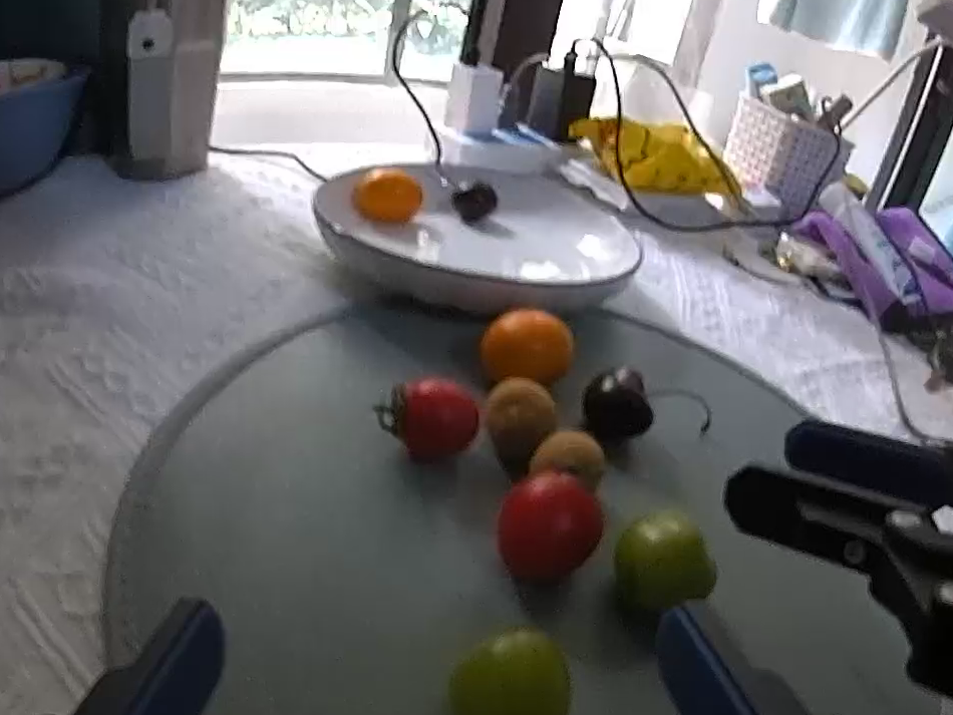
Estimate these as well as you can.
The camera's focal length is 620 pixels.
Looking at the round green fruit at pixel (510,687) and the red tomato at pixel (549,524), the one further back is the red tomato.
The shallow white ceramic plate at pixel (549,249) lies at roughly 34.9 cm from the camera.
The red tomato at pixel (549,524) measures 3.0 cm across.
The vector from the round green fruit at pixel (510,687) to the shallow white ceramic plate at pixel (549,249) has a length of 28.3 cm.
